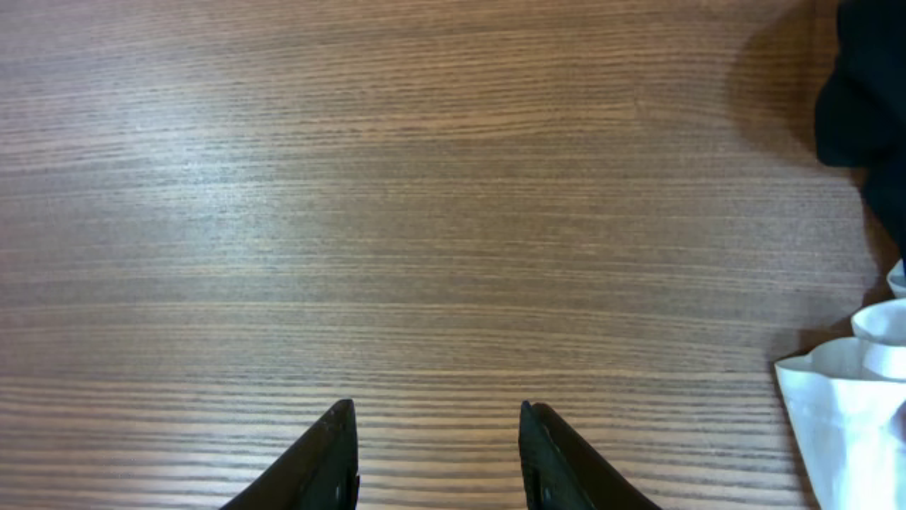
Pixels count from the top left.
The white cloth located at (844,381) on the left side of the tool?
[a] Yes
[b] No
b
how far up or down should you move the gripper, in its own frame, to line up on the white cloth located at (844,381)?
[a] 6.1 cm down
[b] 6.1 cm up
a
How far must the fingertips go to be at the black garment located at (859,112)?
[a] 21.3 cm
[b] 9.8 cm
a
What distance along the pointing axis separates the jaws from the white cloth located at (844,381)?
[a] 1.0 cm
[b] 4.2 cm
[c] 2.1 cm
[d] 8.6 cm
d
